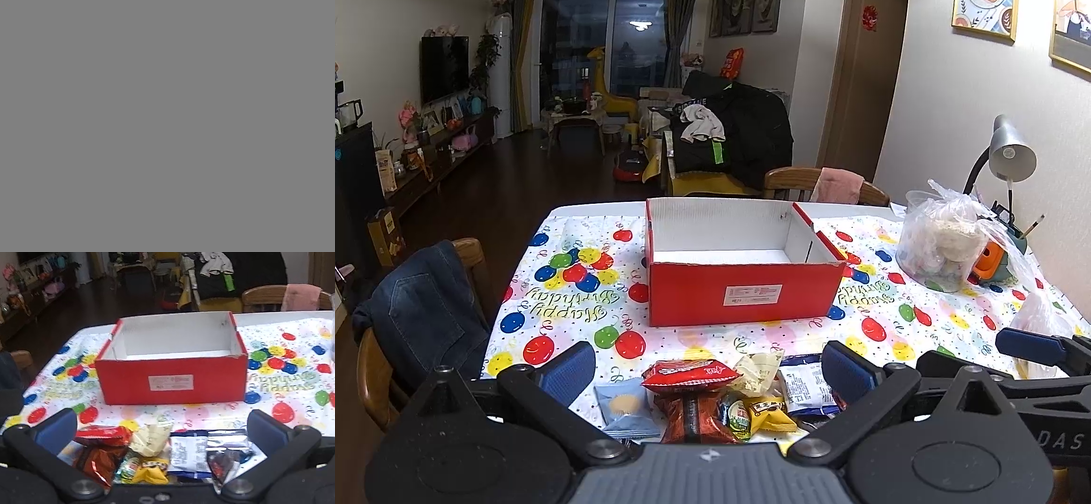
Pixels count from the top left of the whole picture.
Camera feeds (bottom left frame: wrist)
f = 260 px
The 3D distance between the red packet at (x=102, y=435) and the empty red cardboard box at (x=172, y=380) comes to one hundred seventy-two millimetres.
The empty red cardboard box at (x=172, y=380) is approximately two hundred seventy-five millimetres in width.
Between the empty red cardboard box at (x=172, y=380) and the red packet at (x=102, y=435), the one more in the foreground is the red packet.
